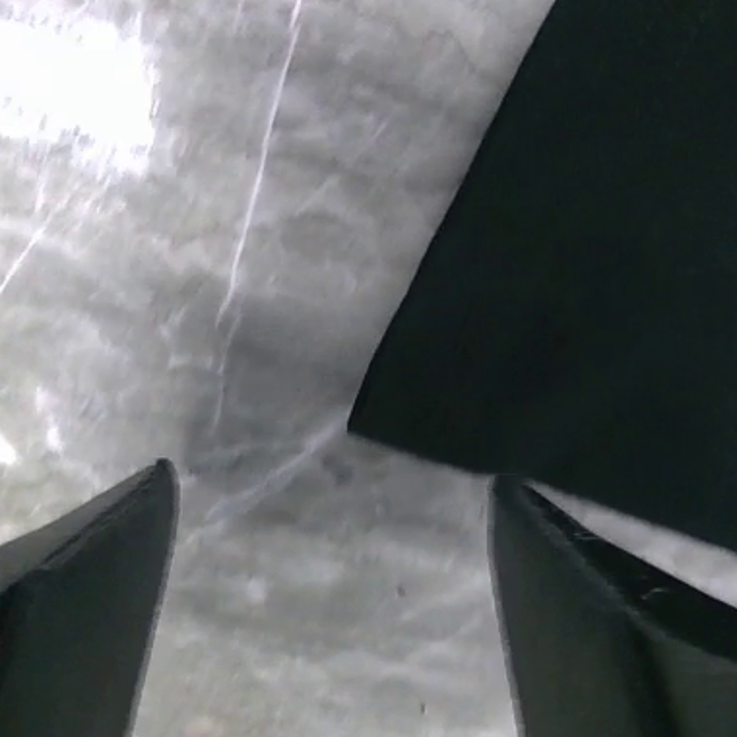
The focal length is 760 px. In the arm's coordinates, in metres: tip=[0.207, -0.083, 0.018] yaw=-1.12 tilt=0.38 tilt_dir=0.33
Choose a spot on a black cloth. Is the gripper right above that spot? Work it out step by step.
Black cloth: at (693, 309)
Going straight down, the gripper lands at: (329, 453)
Offset right in the picture ≈ 0.068 m
Offset up in the picture ≈ 0.034 m
Picture right, in the arm's axes = (cos(yaw), sin(yaw)) = (cos(-1.12), sin(-1.12)) = (0.436, -0.900)
Picture up, in the arm's axes = (-sin(yaw), cos(yaw)) = (0.900, 0.436)
Move = offset right × picture right + offset up × picture up = 0.068 × (0.436, -0.900) + 0.034 × (0.900, 0.436) = (0.060, -0.046) m
Goal = tip + move = (0.207, -0.083) + (0.060, -0.046) = (0.267, -0.129) m
Length of the move = √(0.060² + (-0.046)²) = 0.076 m
Lined up (within 0.02 m)? 0.076 ≥ 0.02, so no
